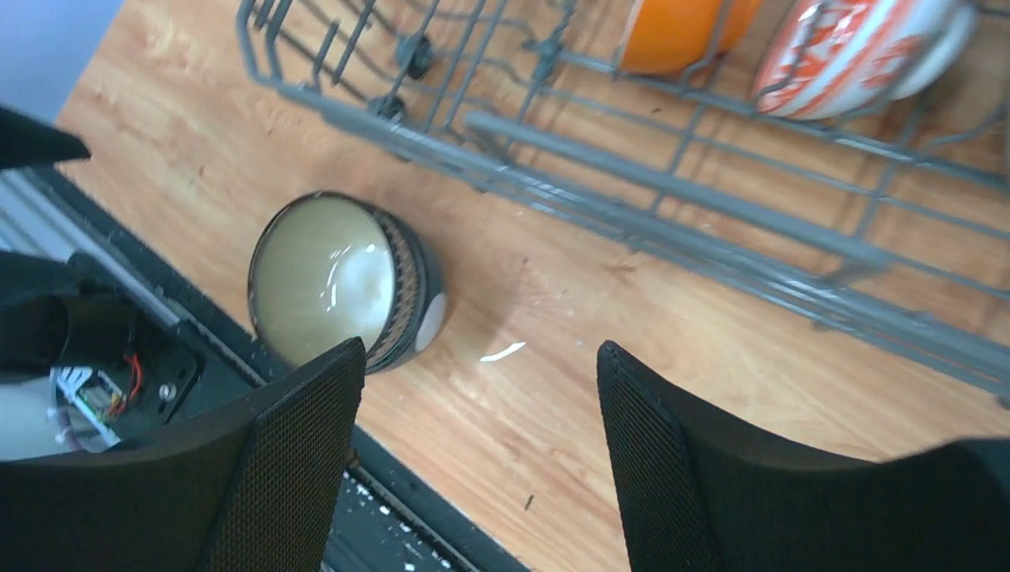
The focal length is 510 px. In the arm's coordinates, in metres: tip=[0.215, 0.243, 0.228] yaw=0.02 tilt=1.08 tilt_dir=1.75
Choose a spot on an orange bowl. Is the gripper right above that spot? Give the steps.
Orange bowl: at (671, 24)
Spot straight below the gripper: (583, 368)
Offset right in the picture ≈ 0.066 m
Offset up in the picture ≈ 0.173 m
Picture right, in the arm's axes = (cos(yaw), sin(yaw)) = (cos(0.02), sin(0.02)) = (1.000, 0.020)
Picture up, in the arm's axes = (-sin(yaw), cos(yaw)) = (-0.020, 1.000)
Move = offset right * picture right + offset up * picture up = 0.066 * (1.000, 0.020) + 0.173 * (-0.020, 1.000) = (0.063, 0.174) m
Goal = tip + move = (0.215, 0.243) + (0.063, 0.174) = (0.278, 0.417) m
Length of the move = sqrt(0.063^2 + 0.174^2) = 0.185 m
Lined up (within 0.02 m)? 0.185 >= 0.02, so no
